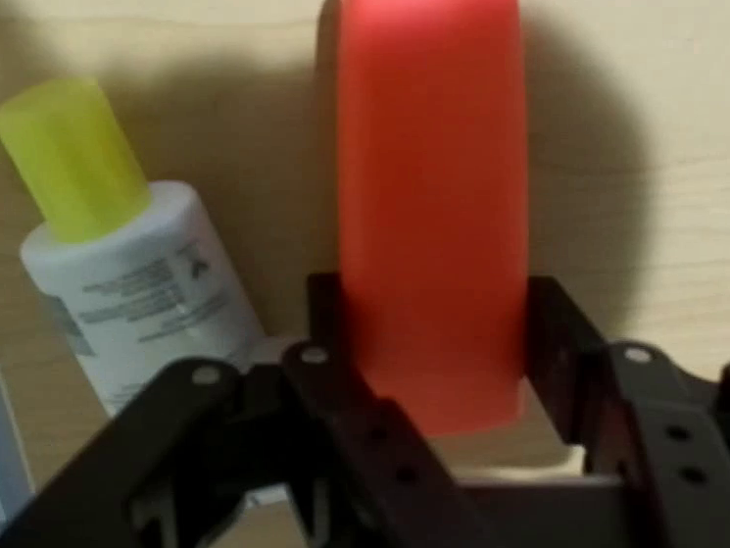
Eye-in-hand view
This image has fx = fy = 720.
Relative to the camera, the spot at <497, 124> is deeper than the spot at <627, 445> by 37mm.
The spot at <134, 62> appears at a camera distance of 152mm.
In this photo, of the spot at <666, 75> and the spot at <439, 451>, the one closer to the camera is the spot at <666, 75>.
